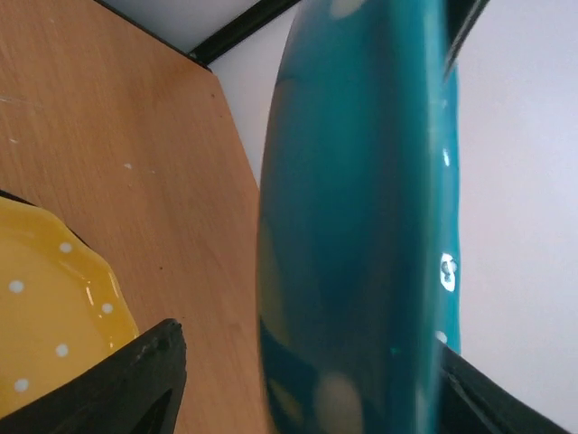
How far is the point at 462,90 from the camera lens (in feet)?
1.679

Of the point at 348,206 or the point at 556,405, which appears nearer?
the point at 348,206

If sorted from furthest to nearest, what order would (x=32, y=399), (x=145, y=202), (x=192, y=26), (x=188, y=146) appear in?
1. (x=192, y=26)
2. (x=188, y=146)
3. (x=145, y=202)
4. (x=32, y=399)

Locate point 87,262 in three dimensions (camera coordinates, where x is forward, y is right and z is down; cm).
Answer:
(23.5, -13.5, 3.2)

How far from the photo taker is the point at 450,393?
0.207 feet

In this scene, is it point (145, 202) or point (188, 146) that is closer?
point (145, 202)

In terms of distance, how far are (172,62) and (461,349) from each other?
60.5cm

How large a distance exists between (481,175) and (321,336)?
50.6cm

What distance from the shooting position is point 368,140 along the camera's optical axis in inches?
3.14

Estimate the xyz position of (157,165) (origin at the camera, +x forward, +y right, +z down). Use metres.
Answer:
(0.410, -0.153, -0.057)

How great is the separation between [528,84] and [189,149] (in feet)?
1.555

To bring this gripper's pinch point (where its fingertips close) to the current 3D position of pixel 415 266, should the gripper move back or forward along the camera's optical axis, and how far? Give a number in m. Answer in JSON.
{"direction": "back", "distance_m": 0.022}

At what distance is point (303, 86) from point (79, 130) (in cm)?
31.4

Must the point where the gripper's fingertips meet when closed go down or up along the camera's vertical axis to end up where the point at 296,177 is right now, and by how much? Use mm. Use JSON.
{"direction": "up", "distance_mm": 42}

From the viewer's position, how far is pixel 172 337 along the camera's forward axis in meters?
0.082

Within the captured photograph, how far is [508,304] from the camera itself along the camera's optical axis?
1.605ft

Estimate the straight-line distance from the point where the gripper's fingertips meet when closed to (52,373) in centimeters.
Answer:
18.3

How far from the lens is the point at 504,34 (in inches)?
19.33

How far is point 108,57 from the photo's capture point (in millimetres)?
405

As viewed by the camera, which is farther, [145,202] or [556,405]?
[556,405]

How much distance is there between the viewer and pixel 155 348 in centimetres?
7.3

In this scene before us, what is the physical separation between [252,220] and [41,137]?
32.0 centimetres

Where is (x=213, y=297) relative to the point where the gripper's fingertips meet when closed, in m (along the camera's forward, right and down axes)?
(0.311, -0.088, 0.061)

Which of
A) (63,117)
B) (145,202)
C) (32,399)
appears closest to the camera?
(32,399)

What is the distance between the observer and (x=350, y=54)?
85mm

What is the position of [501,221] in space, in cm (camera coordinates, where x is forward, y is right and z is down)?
(49.3, 29.9, 0.9)

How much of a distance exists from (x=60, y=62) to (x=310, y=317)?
383mm
